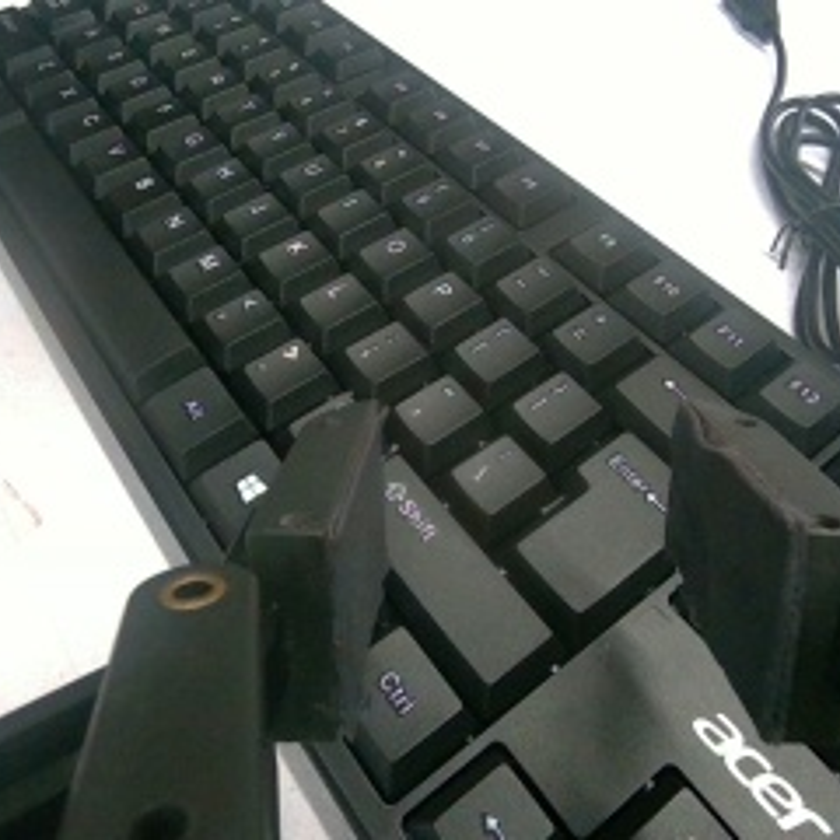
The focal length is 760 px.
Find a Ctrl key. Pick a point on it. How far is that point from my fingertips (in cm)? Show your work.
Where the fingertips would meet: at (521, 463), depth ≈ 11.2 cm
Ctrl key: at (414, 722), depth ≈ 11.8 cm
Forward = object depth − fingertip depth = 11.8 − 11.2 = 0.6 cm
Right of the fingertips ≈ -1.6 cm
Down from the fingertips ≈ 4.1 cm
Total distance = √(forward² + right² + down²) = √(0.6² + (-1.6)² + 4.1²) = 4.4 cm
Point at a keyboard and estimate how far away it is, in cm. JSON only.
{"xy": [299, 246], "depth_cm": 18.1}
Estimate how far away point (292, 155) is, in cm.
20.3
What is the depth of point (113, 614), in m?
0.149
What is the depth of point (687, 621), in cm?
13.0
